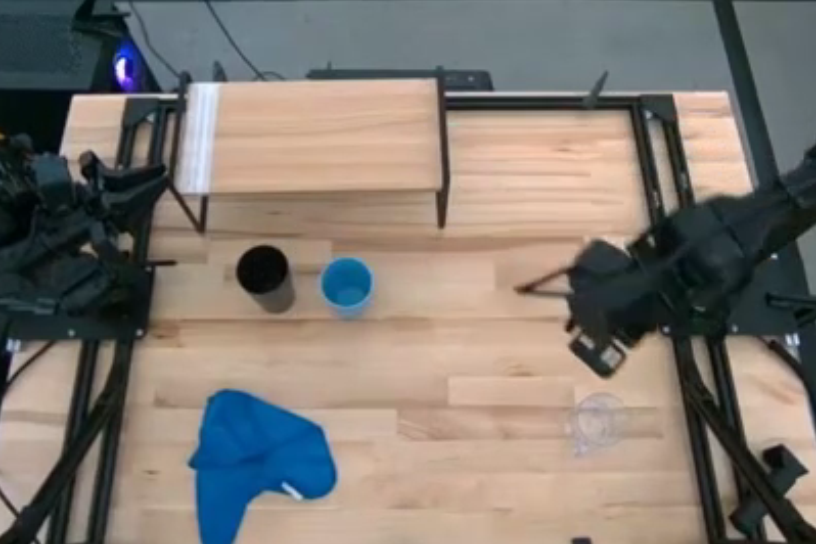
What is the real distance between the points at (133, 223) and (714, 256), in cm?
61.5
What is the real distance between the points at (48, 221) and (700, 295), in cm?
68.6
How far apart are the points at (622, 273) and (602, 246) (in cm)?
11.7
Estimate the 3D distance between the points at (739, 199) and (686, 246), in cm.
7.4
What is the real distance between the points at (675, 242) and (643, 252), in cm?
3.6
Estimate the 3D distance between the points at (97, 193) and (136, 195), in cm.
5.6
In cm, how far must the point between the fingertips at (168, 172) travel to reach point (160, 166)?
1.4
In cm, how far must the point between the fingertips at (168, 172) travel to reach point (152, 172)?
2.2
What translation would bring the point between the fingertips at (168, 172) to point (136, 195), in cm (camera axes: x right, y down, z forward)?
-2.7, 2.7, -3.0
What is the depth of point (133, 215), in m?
0.763
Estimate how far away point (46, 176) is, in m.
0.701
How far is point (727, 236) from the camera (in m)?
0.574
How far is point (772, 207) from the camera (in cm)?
60.0
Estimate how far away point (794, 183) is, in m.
0.613
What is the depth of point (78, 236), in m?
0.747
